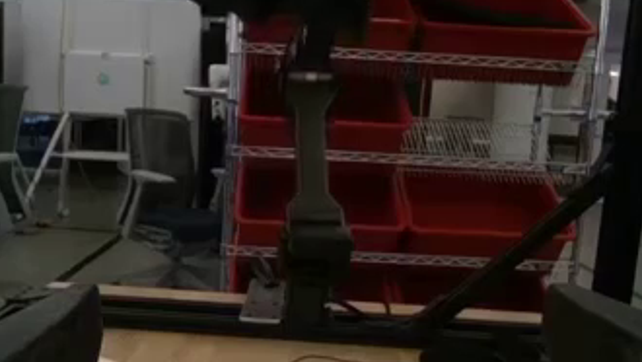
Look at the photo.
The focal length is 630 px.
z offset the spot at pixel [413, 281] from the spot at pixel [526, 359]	140.5cm
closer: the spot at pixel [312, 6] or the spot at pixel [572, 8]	the spot at pixel [312, 6]
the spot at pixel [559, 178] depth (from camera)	219.2cm
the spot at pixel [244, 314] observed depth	77.7cm
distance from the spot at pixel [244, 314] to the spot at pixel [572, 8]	165.5cm
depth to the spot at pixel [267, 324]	75.9cm
